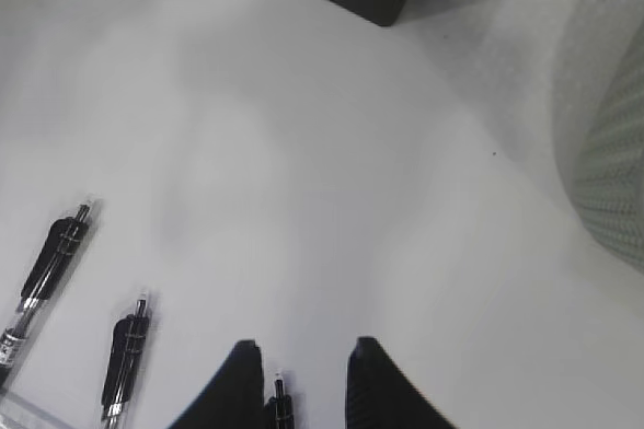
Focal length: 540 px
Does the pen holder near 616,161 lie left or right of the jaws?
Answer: Right
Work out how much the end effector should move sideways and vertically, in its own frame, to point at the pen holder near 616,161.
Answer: 0.111m right, 0.021m up
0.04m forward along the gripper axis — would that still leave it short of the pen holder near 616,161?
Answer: Yes
